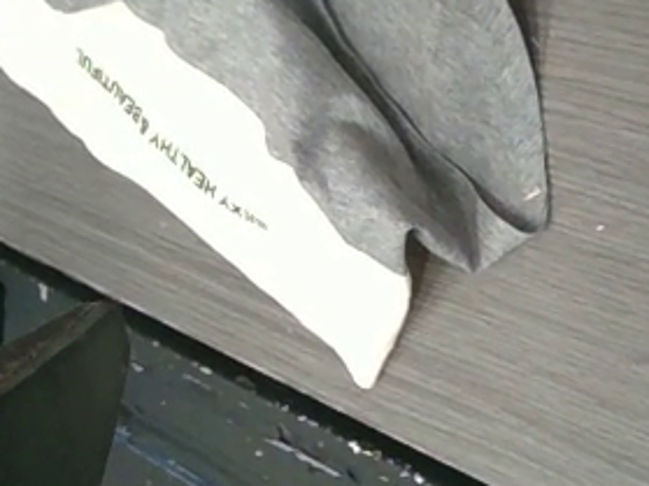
Q: I'd like the distance from the camera to the point at (615, 259). (Unit: inches) Number only.
A: 12
Q: I'd like the distance from the camera to the point at (594, 468). (Unit: inches) Number only.
A: 13
Q: I'd like the distance from the camera to the point at (194, 26). (Unit: inches) Number only.
A: 15
Q: I'd like the distance from the camera to the point at (222, 131). (Unit: inches) Number only.
A: 15
Q: I'd like the distance from the camera to the point at (568, 138). (Unit: inches) Number only.
A: 12
Q: I'd like the distance from the camera to the point at (310, 159). (Unit: inches) Number only.
A: 13
Q: camera to the point at (147, 473) distance pls
(Unit: inches) Number only.
A: 19
Q: Kindly provide the distance between the point at (594, 468) and the point at (222, 131). (Unit: inches) Number only.
A: 7
